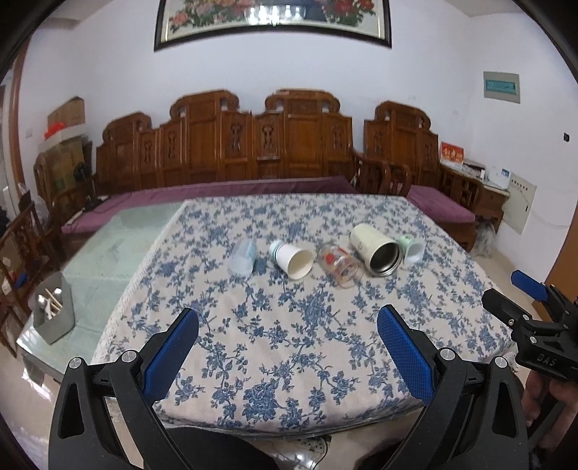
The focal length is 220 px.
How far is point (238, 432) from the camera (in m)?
0.229
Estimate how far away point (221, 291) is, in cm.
44.0
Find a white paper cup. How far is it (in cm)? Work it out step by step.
Position in the image: (296, 260)
Endpoints: (269, 253), (311, 268)
Span in pixels = sqrt((311 - 269)^2 + (268 - 253)^2) = 45 px
Actual span: about 9.9 cm
Distance from the camera = focal length * actual span / span in pixels = 220 * 9.9 / 45 = 48.4 cm
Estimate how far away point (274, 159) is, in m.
1.438
